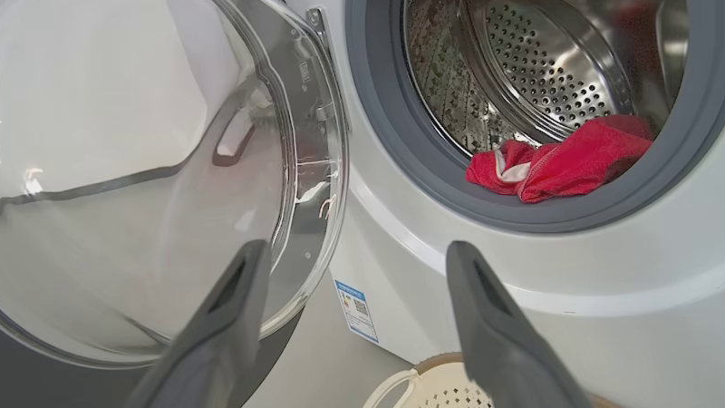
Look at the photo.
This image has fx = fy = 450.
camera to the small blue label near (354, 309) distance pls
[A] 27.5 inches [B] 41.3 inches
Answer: A
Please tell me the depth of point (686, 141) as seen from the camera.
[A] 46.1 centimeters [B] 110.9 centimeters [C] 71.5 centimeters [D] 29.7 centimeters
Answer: D
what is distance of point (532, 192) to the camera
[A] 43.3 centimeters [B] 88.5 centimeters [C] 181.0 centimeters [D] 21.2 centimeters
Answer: A
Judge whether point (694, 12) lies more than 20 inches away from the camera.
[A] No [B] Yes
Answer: A
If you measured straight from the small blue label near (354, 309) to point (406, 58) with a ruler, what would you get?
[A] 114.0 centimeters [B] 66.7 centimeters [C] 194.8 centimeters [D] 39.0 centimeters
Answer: D
